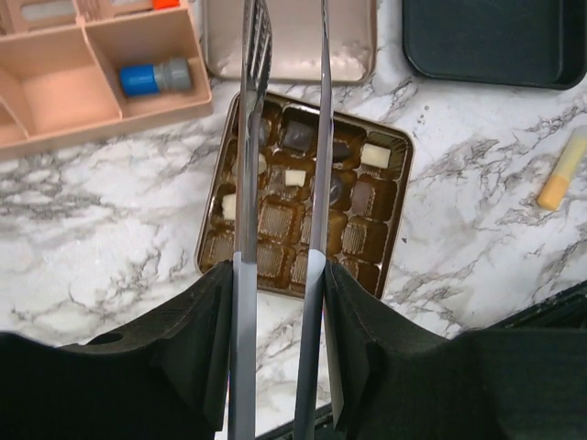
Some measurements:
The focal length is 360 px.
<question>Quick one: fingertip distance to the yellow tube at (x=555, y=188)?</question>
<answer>Something like 43.1 centimetres.</answer>
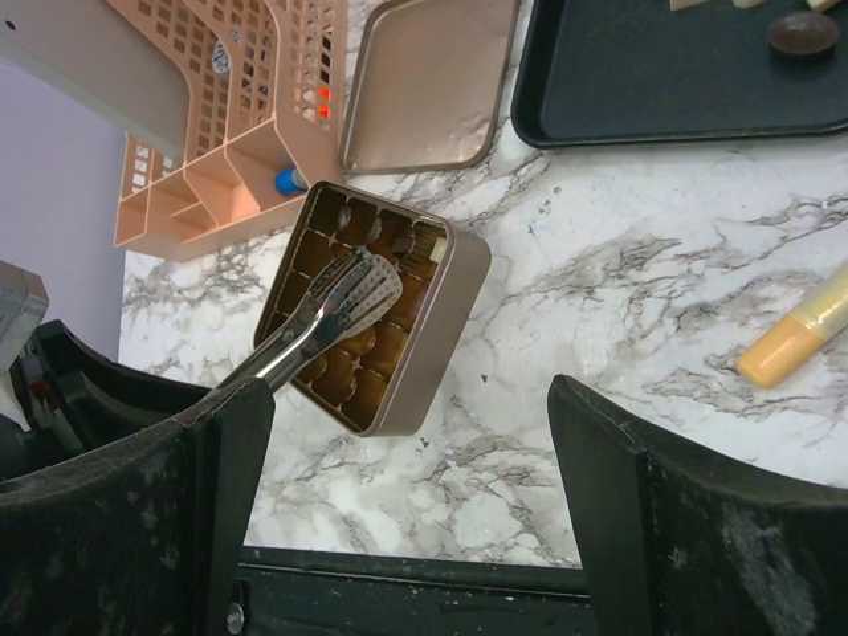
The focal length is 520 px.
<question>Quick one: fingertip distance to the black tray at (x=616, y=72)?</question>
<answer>Something like 34.8 centimetres.</answer>
